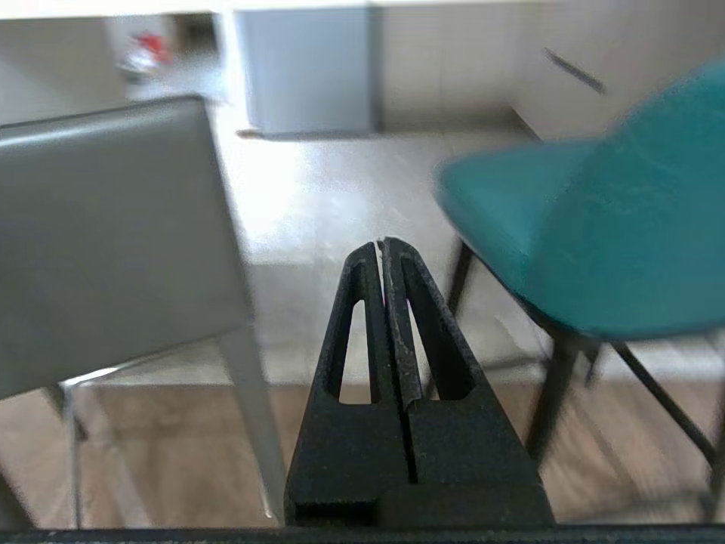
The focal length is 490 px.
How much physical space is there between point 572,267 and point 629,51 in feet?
4.153

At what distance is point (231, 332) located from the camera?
557 millimetres

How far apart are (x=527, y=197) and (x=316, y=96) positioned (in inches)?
78.32

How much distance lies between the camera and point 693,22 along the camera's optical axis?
115.9cm

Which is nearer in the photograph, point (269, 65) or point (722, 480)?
point (722, 480)

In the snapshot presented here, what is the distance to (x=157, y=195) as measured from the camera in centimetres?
43.1

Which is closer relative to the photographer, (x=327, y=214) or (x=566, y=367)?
(x=566, y=367)

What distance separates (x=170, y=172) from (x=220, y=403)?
825 millimetres

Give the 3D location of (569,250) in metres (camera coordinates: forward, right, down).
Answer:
(0.468, 0.194, -0.020)

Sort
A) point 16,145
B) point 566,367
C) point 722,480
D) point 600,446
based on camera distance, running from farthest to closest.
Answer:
point 600,446
point 722,480
point 566,367
point 16,145

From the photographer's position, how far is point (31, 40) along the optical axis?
3.055 feet

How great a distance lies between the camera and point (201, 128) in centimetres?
41.6

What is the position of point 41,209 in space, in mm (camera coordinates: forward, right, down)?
(396, -267, -52)

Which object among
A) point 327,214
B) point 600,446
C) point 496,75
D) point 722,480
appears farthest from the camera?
point 496,75

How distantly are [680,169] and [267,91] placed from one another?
2269 millimetres

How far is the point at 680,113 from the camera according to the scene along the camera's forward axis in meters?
0.343

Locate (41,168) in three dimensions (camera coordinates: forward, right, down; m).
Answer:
(0.380, -0.257, -0.082)

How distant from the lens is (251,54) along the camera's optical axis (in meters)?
2.274

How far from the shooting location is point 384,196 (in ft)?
6.447

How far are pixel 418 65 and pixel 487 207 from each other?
6.628 ft

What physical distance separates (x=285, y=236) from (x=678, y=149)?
1.466 m

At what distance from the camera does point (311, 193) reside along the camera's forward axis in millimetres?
1996

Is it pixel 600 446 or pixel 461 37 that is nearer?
pixel 600 446
